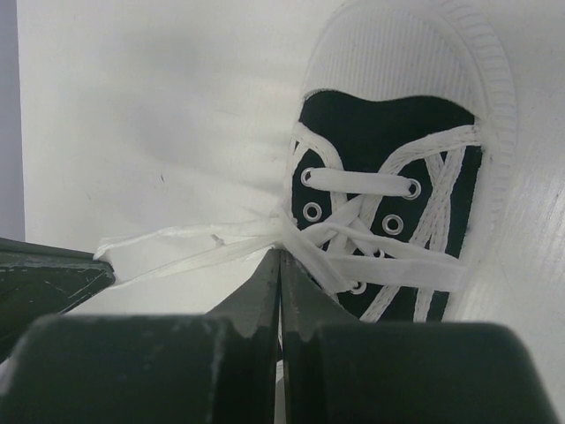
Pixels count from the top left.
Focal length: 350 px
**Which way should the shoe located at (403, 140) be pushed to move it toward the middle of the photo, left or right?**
left

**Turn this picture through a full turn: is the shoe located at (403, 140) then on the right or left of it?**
right

